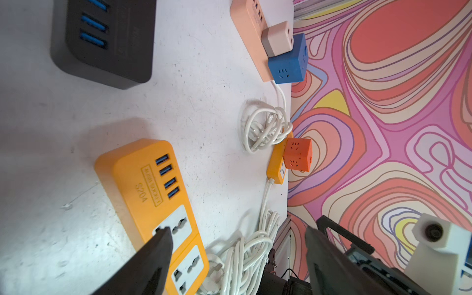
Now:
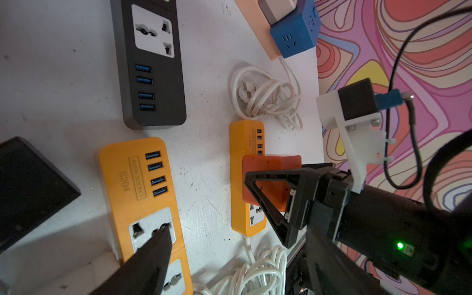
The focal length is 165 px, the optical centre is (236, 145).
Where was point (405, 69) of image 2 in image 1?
[362, 103]
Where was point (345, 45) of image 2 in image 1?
[316, 71]
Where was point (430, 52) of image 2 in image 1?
[381, 92]
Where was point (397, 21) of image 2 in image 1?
[358, 60]
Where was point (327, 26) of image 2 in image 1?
hidden
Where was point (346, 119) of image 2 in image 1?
moved
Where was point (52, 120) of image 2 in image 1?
out of view
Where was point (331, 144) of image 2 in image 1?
hidden
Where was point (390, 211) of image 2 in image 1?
moved
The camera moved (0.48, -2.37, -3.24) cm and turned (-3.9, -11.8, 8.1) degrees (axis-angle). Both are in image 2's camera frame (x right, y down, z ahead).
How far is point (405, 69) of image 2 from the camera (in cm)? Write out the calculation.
Match in image 1: (362, 103)
Lens distortion: small, but non-square pixels can throw off triangulation
Depth by eye ≈ 45.4 cm
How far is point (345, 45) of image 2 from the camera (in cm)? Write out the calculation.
Match in image 1: (316, 71)
Lens distortion: small, but non-square pixels can throw off triangulation
Depth by eye ≈ 54.4 cm
